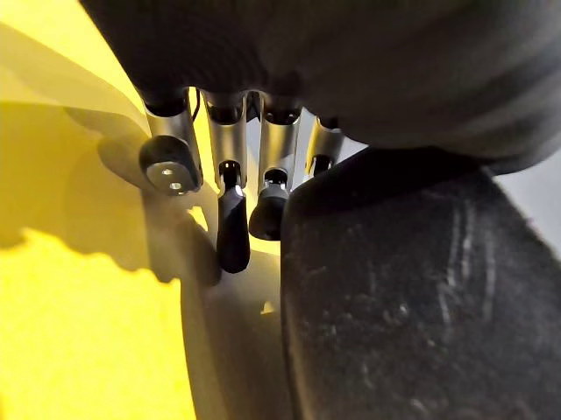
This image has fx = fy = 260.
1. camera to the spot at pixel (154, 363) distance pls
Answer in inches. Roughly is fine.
3 in.
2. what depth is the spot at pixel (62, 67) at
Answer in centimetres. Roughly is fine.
10 cm.
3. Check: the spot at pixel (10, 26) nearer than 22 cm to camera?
Yes.
